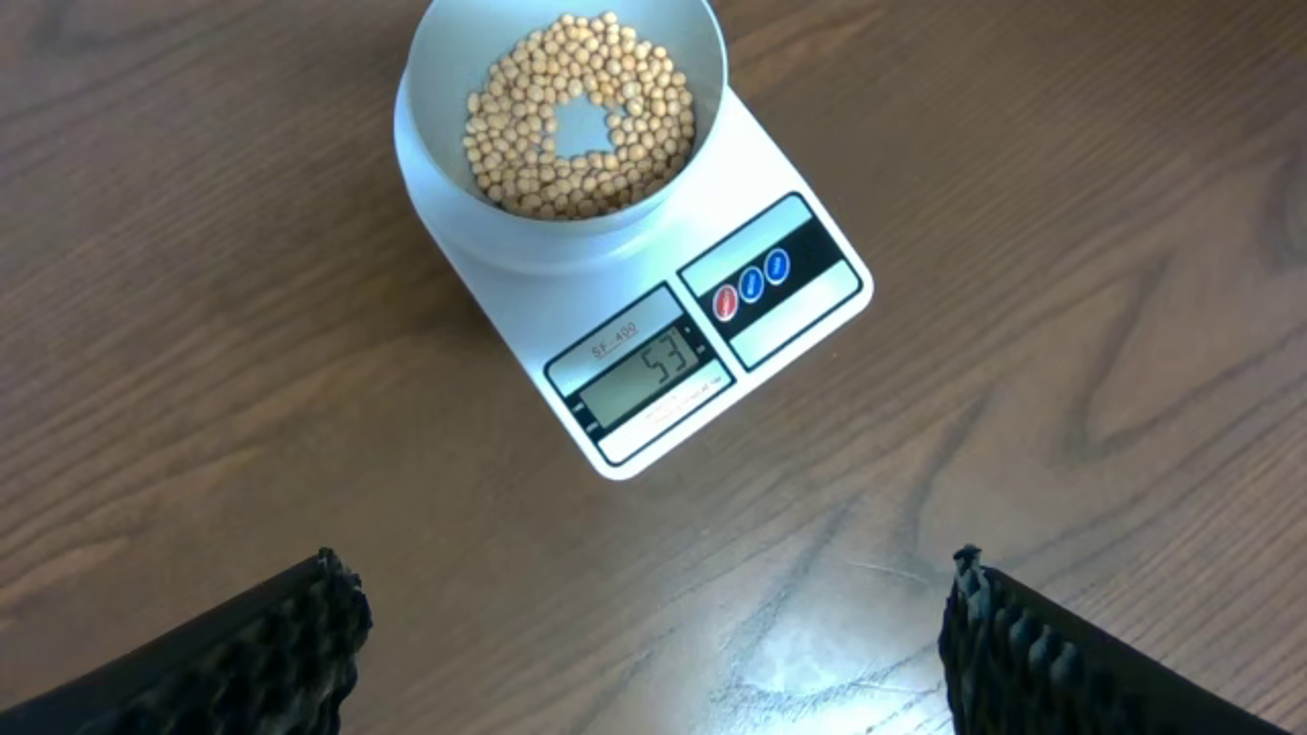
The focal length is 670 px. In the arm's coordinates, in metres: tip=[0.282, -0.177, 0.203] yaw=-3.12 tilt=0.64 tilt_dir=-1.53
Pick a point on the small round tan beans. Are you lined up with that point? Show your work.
Small round tan beans: at (527, 143)
Where the gripper would land if lowered straight down: (662, 525)
Gap right in the image ~ -0.058 m
Gap up in the image ~ 0.159 m
Image right, in the arm's axes = (cos(yaw), sin(yaw)) = (cos(-3.12), sin(-3.12)) = (-1.000, -0.022)
Image up, in the arm's axes = (-sin(yaw), cos(yaw)) = (0.022, -1.000)
Move = gap right * image right + gap up * image up = -0.058 * (-1.000, -0.022) + 0.159 * (0.022, -1.000) = (0.061, -0.158) m
Target = tip + move = (0.282, -0.177) + (0.061, -0.158) = (0.343, -0.335) m
Distance to move = sqrt(0.061**2 + (-0.158)**2) = 0.169 m
Lined up (within 0.02 m)? 0.169 >= 0.02, so no
